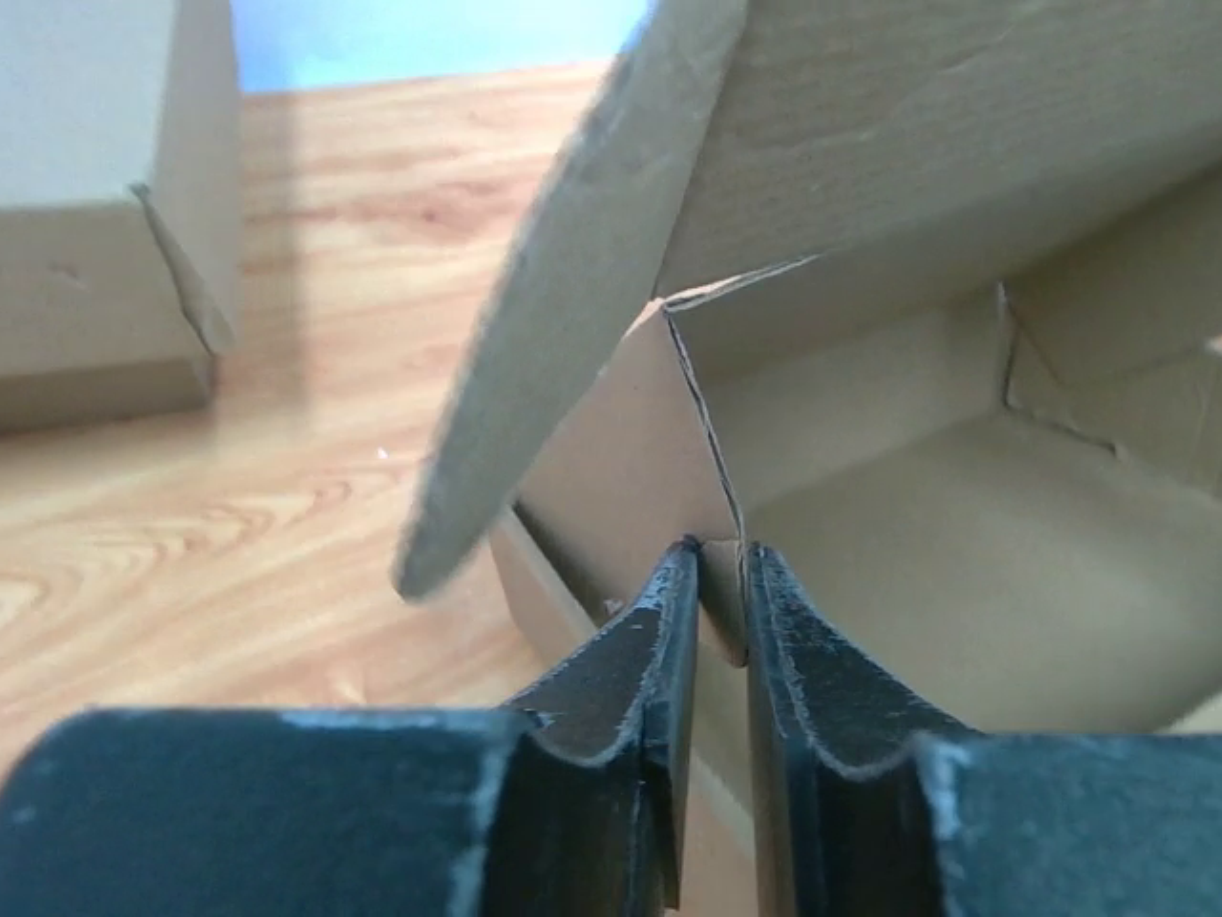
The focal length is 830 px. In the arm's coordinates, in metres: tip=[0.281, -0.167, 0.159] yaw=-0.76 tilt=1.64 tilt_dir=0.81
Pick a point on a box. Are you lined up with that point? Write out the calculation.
Box: at (73, 100)
Going straight down, the gripper lands at: (724, 562)
Error right in the image ≈ -0.203 m
Error up in the image ≈ 0.167 m
Image right, in the arm's axes = (cos(yaw), sin(yaw)) = (cos(-0.76), sin(-0.76)) = (0.725, -0.689)
Image up, in the arm's axes = (-sin(yaw), cos(yaw)) = (0.689, 0.725)
Move = error right × image right + error up × image up = -0.203 × (0.725, -0.689) + 0.167 × (0.689, 0.725) = (-0.032, 0.261) m
Target = tip + move = (0.281, -0.167) + (-0.032, 0.261) = (0.249, 0.094) m
Length of the move = √((-0.032)² + 0.261²) = 0.263 m
Lined up (within 0.02 m)? 0.263 ≥ 0.02, so no
